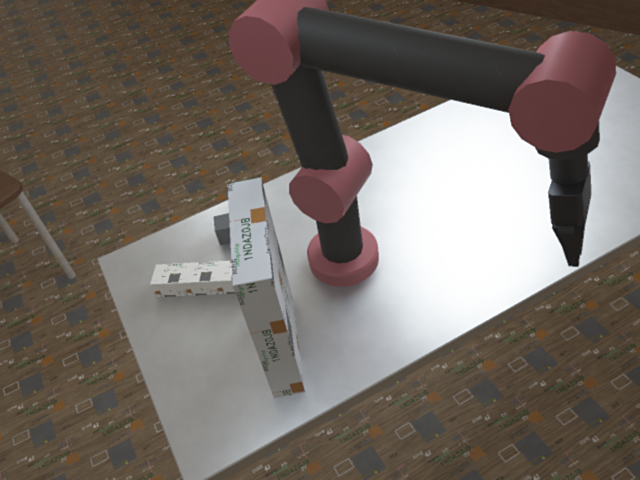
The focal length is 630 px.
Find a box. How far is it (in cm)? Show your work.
Pixel: (192, 279)
Edges: (191, 263), (192, 295)
Size in the image = √((192 − 191)² + (295 − 263)²) = 32 px
Physical size ≈ 5.8 cm
Distance from the camera = focal length × physical size / size in the image = 630 × 5.8 / 32 = 114.2 cm
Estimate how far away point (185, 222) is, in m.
1.271
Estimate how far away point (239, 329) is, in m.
1.068
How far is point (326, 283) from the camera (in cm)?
110.5
